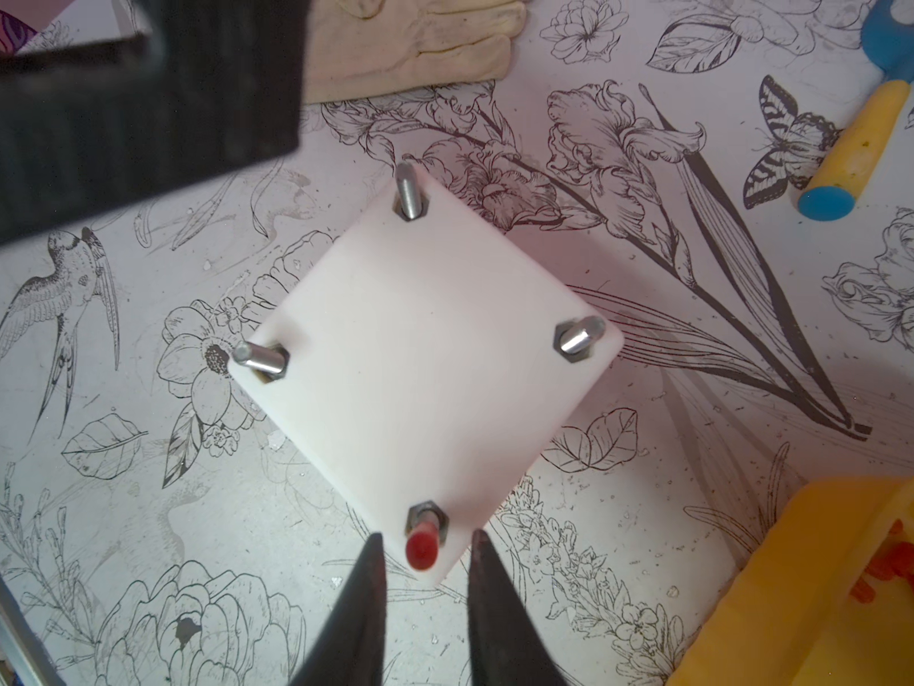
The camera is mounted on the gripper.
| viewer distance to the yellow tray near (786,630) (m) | 0.16 |
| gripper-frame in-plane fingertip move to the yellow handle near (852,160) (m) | right 0.25 / up 0.07 |
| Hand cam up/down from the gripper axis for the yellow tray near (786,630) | down |
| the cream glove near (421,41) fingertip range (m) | 0.32 |
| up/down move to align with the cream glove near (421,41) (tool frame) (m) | up 0.14 |
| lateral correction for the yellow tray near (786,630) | right |
